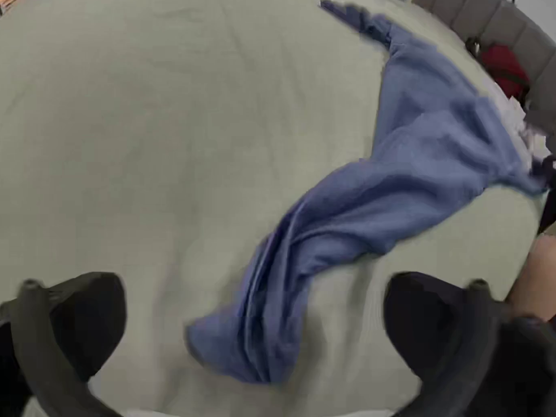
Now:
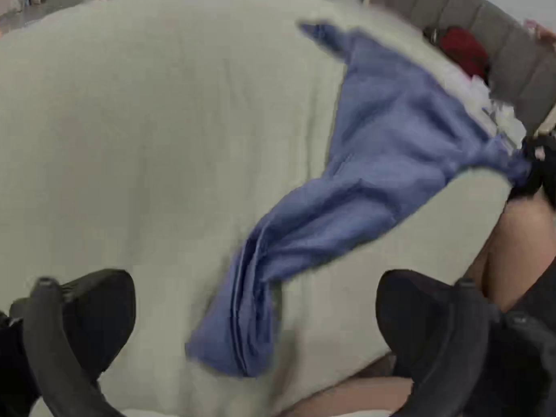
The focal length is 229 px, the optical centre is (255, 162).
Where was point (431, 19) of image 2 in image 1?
[474, 30]
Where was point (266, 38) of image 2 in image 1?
[318, 25]
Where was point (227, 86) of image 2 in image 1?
[280, 74]
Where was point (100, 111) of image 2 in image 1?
[122, 87]
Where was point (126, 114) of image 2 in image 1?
[155, 94]
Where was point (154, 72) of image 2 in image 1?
[191, 46]
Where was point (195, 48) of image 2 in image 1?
[240, 25]
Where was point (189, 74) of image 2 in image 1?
[234, 54]
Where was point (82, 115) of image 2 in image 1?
[100, 90]
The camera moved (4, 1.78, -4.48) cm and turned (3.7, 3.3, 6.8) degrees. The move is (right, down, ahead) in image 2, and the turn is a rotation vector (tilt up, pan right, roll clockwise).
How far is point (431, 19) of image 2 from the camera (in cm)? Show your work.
In image 1: (474, 30)
Lens distortion: too large to triangulate
Depth by eye ≈ 73.1 cm
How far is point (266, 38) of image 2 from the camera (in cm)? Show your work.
In image 1: (318, 25)
Lens distortion: too large to triangulate
Depth by eye ≈ 40.7 cm
